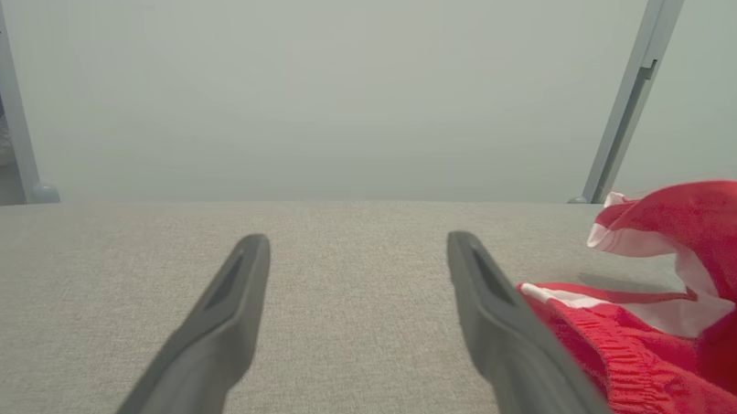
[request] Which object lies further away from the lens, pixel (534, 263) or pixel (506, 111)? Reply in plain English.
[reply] Seen from the camera, of pixel (534, 263) and pixel (506, 111) the further one is pixel (506, 111).
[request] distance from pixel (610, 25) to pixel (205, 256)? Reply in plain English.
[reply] The distance of pixel (610, 25) from pixel (205, 256) is about 28.9 inches.
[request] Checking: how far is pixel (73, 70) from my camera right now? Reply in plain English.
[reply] Measured from the camera, pixel (73, 70) is 24.6 inches away.
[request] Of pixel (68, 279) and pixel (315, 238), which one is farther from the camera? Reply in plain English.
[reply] In terms of distance to the camera, between pixel (315, 238) and pixel (68, 279) the larger belongs to pixel (315, 238).
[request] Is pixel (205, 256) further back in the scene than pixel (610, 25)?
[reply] no
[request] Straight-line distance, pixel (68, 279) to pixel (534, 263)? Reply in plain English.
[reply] A straight line from pixel (68, 279) to pixel (534, 263) would be 14.0 inches long.
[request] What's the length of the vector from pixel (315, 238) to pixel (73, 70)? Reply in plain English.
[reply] The straight-line distance between pixel (315, 238) and pixel (73, 70) is 19.5 inches.
